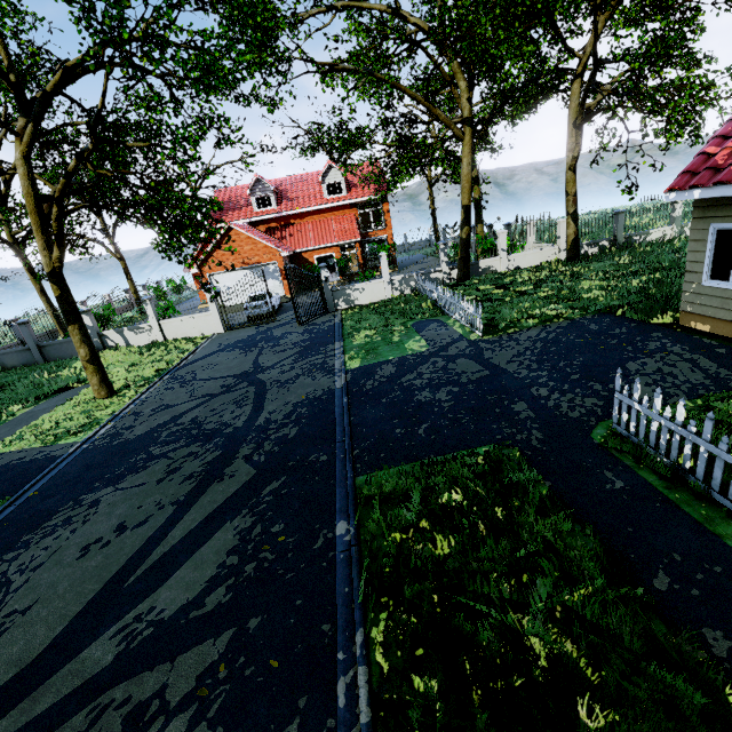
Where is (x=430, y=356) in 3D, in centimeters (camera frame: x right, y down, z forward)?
(192, -29, 1089)

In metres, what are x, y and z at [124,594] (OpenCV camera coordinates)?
(-3.23, 3.05, 4.89)

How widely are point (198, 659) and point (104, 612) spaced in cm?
171

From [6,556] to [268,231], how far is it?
29088mm

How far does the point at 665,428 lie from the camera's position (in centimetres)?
503

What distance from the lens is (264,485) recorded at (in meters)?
6.60

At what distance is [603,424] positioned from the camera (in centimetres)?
630

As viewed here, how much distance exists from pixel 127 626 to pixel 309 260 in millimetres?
28687

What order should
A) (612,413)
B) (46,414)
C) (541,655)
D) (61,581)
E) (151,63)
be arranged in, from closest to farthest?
(541,655) → (61,581) → (612,413) → (151,63) → (46,414)

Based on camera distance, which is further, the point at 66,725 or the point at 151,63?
the point at 151,63

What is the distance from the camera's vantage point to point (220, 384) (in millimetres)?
12125

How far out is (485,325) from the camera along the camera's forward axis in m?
12.6

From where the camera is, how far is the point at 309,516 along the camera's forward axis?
568cm

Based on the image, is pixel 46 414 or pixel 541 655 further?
pixel 46 414

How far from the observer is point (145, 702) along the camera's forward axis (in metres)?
3.62

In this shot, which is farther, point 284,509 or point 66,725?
point 284,509

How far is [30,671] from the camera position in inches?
162

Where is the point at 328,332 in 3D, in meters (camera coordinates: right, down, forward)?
(-1.65, -1.50, 16.27)

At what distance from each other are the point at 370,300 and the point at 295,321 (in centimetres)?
432

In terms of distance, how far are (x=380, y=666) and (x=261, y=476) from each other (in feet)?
13.1

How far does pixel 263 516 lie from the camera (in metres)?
5.84

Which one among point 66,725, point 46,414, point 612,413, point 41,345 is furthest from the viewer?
point 41,345

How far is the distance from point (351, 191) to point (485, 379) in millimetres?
27432
